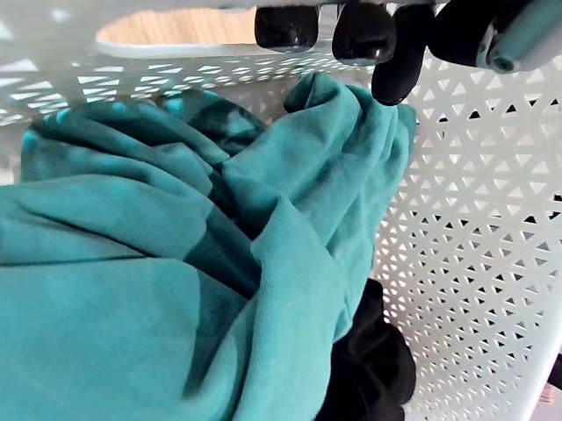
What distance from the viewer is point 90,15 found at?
3.8 centimetres

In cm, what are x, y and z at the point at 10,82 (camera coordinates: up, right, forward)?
(2.6, -5.4, 5.1)

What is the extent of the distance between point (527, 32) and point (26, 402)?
0.336 feet

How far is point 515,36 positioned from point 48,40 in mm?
74

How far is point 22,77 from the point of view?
2.00 inches

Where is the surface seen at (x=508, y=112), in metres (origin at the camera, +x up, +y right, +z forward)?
(0.075, 0.157, 0.191)

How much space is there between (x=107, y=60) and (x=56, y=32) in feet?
0.049

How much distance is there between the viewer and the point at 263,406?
0.070 m

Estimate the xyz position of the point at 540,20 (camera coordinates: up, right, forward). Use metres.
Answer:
(0.029, 0.037, 0.038)

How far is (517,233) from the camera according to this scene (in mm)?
208

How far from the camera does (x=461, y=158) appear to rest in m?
0.221

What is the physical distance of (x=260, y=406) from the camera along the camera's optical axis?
69mm

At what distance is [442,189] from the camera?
239 millimetres

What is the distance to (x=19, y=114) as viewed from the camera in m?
0.079

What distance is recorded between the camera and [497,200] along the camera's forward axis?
21.2 cm
